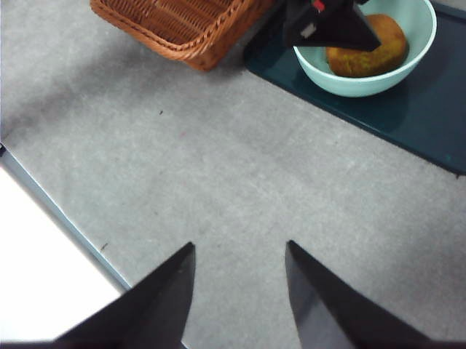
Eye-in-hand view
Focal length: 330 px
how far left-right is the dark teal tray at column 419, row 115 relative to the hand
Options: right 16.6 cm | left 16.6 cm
right 16.6 cm
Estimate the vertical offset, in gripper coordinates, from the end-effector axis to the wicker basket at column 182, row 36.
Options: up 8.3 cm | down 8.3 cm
up 8.3 cm
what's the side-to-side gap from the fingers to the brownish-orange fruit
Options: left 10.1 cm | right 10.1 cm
right 10.1 cm
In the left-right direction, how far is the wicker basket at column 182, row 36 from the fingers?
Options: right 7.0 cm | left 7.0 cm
left 7.0 cm
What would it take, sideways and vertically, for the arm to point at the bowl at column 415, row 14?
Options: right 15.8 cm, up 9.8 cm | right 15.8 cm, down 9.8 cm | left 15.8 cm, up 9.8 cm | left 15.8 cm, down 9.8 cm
right 15.8 cm, up 9.8 cm
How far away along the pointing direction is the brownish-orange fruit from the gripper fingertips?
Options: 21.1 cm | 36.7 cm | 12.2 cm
21.1 cm
